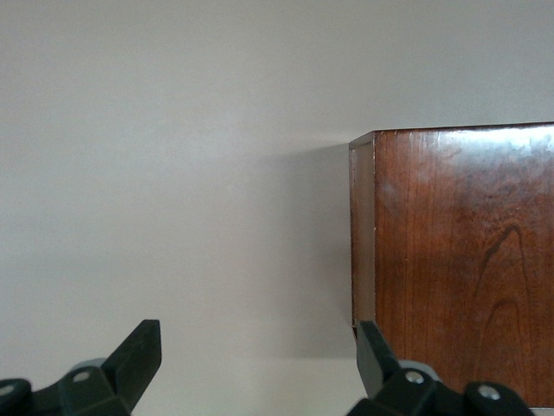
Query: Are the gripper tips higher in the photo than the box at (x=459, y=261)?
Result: no
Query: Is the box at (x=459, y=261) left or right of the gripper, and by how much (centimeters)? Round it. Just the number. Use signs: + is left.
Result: -22
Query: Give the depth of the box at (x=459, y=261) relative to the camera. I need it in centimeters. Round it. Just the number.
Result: 39
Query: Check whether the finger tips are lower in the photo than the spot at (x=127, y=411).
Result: no
